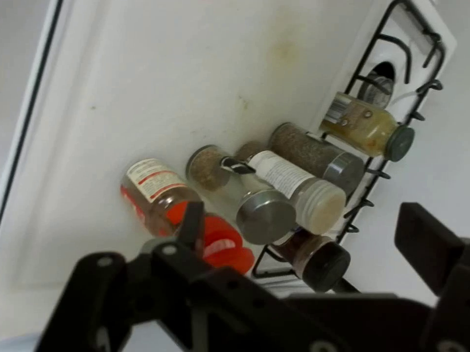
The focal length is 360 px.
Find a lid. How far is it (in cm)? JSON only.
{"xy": [402, 137], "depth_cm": 39.7}
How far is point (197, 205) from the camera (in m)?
0.15
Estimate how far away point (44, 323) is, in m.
0.31
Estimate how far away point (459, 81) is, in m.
0.60
